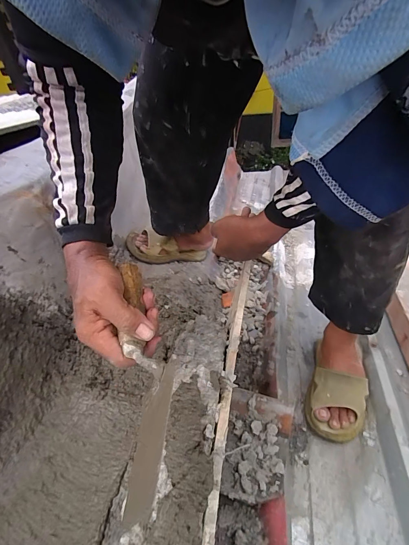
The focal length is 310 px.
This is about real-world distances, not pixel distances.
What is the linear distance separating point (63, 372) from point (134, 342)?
0.979 ft

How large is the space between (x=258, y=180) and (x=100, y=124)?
5.348 ft

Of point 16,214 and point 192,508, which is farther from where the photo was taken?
point 16,214

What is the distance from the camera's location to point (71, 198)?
35.2cm

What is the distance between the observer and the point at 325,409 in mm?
660

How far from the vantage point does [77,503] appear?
41.3 centimetres

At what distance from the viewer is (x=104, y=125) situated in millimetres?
391

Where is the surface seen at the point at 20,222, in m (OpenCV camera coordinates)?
(-0.307, -0.084, 0.510)

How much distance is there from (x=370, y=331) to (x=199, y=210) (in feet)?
1.599

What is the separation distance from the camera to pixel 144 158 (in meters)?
0.667

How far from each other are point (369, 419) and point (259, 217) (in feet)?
1.730

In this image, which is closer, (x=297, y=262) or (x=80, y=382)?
(x=80, y=382)

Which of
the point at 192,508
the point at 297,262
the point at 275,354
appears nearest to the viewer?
the point at 192,508

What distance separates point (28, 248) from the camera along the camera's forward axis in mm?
517

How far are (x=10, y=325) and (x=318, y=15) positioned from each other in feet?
1.713

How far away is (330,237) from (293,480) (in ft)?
1.503

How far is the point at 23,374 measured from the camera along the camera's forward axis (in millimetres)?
489

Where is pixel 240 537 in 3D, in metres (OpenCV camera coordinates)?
(0.060, 0.435, 0.502)

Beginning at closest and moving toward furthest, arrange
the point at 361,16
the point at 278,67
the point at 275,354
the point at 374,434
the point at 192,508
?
the point at 361,16 → the point at 278,67 → the point at 192,508 → the point at 374,434 → the point at 275,354

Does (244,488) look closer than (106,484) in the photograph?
No

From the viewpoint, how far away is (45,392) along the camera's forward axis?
0.515 m

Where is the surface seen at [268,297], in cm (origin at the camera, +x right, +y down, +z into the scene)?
(20.1, 8.0, 96.1)

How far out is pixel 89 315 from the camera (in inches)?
12.70
